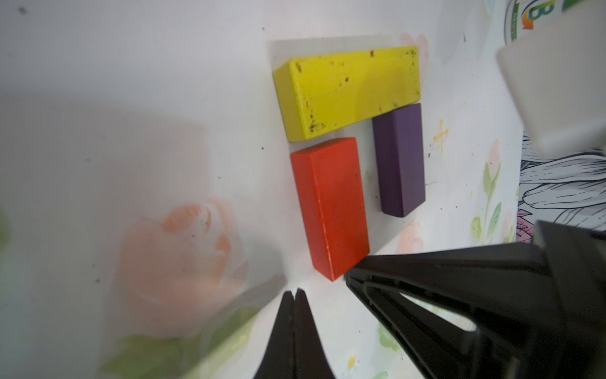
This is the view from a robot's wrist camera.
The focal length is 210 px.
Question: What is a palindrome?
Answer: A palindrome is a word or phrase that reads the same forwards and backwards.

Question: Depth-wise, which is further back, the purple block near <398, 160> or the red block near <331, 207>?
Answer: purple block

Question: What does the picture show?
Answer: It shows a black gripper near yellow, red and purple blocks on a light floral surface.

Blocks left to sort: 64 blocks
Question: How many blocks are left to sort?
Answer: There are 64 blocks left to sort.

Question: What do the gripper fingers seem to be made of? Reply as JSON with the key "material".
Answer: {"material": "black plastic or rubber"}

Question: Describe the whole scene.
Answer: A few coloured rectangular blocks lie on a pale surface printed with soft flowers and leaves. Dark gripper fingers reach in from the lower edge, with one close to the red block. A white object and some patterned items are partly visible at the upper right.

